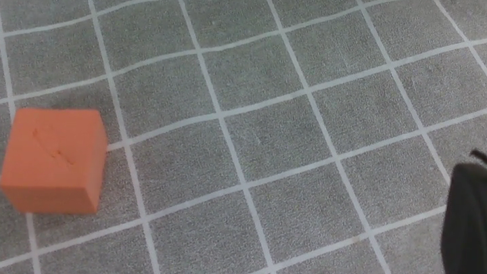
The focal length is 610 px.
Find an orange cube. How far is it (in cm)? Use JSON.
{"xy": [55, 160], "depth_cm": 25.3}
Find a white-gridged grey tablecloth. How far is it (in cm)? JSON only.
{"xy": [223, 74], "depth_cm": 32.0}
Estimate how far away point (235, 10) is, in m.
0.343
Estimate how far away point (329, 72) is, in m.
0.326
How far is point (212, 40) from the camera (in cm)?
33.1
